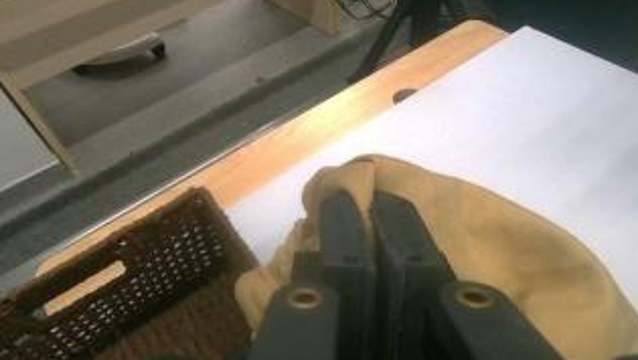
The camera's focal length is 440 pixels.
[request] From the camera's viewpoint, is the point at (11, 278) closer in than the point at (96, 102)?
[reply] Yep.
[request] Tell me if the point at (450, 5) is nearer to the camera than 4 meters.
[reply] Yep.
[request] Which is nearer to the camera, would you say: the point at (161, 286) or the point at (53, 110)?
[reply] point at (161, 286)
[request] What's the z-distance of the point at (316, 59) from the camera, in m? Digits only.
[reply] 1.79
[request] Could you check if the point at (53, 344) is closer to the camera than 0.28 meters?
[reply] Nope.
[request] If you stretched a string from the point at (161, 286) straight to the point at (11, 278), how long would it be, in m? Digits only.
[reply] 1.09
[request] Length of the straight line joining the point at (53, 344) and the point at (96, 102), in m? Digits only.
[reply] 1.54
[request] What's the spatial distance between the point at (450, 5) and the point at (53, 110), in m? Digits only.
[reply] 1.54
